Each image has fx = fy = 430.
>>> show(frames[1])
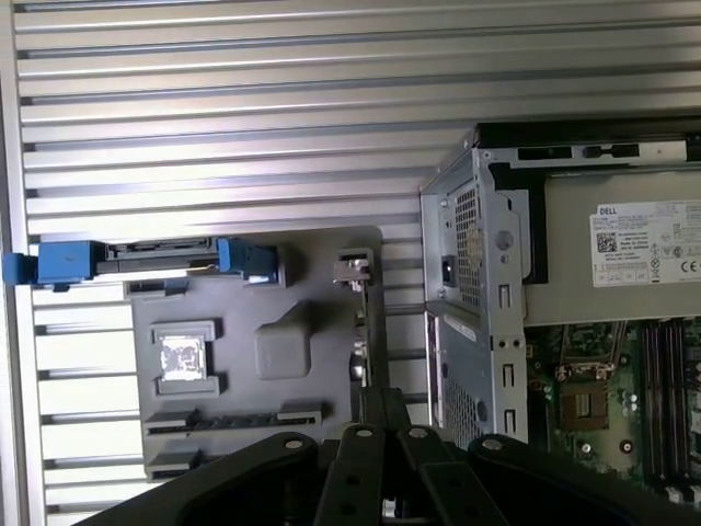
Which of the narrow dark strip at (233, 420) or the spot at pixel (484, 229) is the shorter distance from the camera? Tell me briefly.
Closer: the spot at pixel (484, 229)
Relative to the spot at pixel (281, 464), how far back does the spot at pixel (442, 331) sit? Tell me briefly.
Roughly 20.9 cm.
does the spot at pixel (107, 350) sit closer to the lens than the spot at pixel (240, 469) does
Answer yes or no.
No
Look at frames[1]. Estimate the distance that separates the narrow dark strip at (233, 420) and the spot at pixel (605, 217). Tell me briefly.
They're about 31.0 cm apart.
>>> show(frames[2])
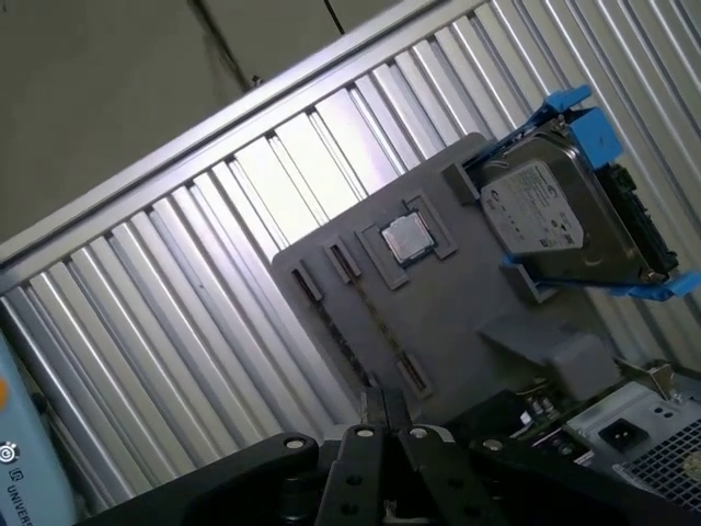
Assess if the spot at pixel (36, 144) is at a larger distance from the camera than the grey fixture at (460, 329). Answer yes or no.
Yes
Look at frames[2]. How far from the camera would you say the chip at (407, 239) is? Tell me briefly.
34.7 cm.
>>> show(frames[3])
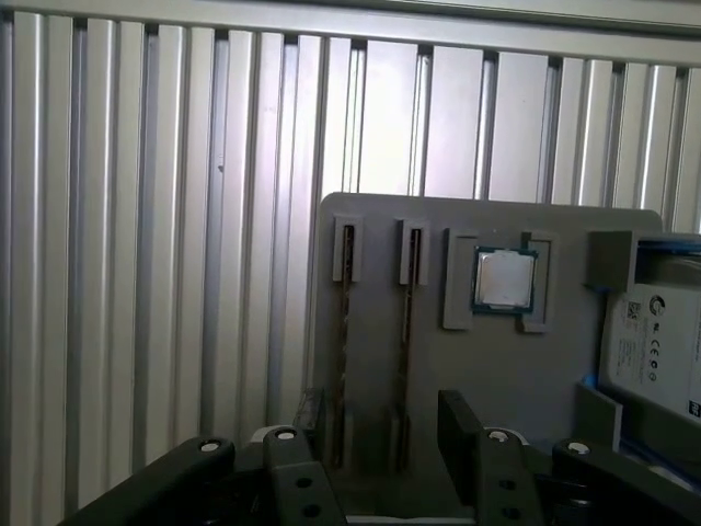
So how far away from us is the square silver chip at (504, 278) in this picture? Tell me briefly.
24.4 cm, roughly.
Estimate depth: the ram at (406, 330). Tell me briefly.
Around 25.3 cm.
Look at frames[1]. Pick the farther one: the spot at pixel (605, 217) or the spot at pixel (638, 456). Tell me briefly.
The spot at pixel (638, 456) is further away.
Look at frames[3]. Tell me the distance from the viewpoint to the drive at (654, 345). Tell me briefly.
Depth: 21.5 cm.
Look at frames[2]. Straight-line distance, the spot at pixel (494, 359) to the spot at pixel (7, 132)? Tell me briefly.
Just about 131.6 cm.
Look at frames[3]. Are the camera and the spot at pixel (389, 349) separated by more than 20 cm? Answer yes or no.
Yes
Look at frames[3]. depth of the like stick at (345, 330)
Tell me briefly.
Approximately 25.3 cm.
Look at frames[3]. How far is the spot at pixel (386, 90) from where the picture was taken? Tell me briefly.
Estimated at 25.3 cm.
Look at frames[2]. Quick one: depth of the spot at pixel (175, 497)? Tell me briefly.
Roughly 8.2 cm from the viewpoint.
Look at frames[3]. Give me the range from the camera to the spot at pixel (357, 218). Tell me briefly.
The spot at pixel (357, 218) sits about 23.1 cm away.
